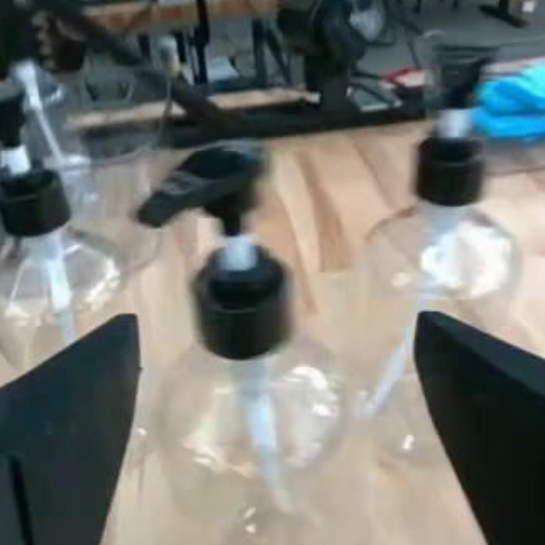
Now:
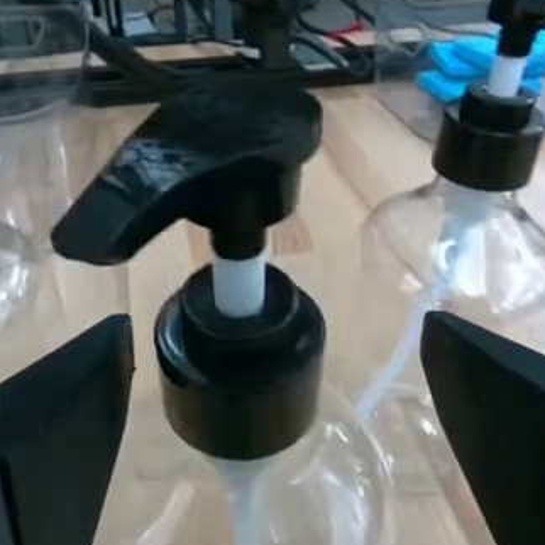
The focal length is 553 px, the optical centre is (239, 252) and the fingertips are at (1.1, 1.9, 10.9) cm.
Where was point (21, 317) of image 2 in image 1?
[114, 301]
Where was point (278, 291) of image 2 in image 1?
[262, 256]
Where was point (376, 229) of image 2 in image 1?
[377, 242]
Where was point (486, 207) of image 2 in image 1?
[455, 219]
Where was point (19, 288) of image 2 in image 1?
[113, 281]
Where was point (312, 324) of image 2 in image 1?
[283, 278]
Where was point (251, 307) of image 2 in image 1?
[245, 264]
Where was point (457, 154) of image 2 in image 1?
[427, 181]
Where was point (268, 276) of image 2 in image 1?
[256, 248]
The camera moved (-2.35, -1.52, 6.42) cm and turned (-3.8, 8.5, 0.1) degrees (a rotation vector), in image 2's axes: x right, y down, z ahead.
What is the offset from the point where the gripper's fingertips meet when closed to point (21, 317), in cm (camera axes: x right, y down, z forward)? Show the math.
In image 1: (114, 301)
Lens distortion: small
With the camera's turn undone = (114, 301) rotated by (3.8, -8.5, -0.1) degrees = (25, 266)
Parallax in y = 266 - 317 = -51 px
Pixels from centre = 266 - 252 = 14 px
Depth = (focal length · move down - pixels from centre · move ahead) / parallax = (553 · (-1.52) - 14 · 6.42) / (-51) = (-840.56 - 89.88) / (-51) = -930.44 / (-51) = 18.2 cm
Right of the camera = (x - centre x) · depth / focal length = (21 - 239) · 18.2 / 553 = -7.2 cm
Down from the camera = (y - centre y) · depth / focal length = (317 - 252) · 18.2 / 553 = 2.1 cm
From the fingertips = (right, down, depth) - fingertips = (-7.2, 2.1, 18.2) - (1.1, 1.9, 10.9) = (-8.3, 0.2, 7.3) cm
Between the fingers? no
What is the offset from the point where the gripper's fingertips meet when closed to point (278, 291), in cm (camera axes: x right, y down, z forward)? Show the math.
In image 1: (262, 256)
Lens distortion: small
With the camera's turn undone = (262, 256) rotated by (3.8, -8.5, -0.1) degrees = (180, 219)
Parallax in x = 180 - 278 = -98 px
Pixels from centre = 180 - 239 = -59 px
Depth = (focal length · move right - pixels from centre · move ahead) / parallax = (553 · (-2.35) - (-59) · 6.42) / (-98) = (-1299.55 - (-378.78)) / (-98) = -920.77 / (-98) = 9.4 cm
Right of the camera = (x - centre x) · depth / focal length = (278 - 239) · 9.4 / 553 = 0.7 cm
Down from the camera = (y - centre y) · depth / focal length = (291 - 252) · 9.4 / 553 = 0.7 cm
From the fingertips = (right, down, depth) - fingertips = (0.7, 0.7, 9.4) - (1.1, 1.9, 10.9) = (-0.4, -1.2, -1.5) cm
Between the fingers? maybe
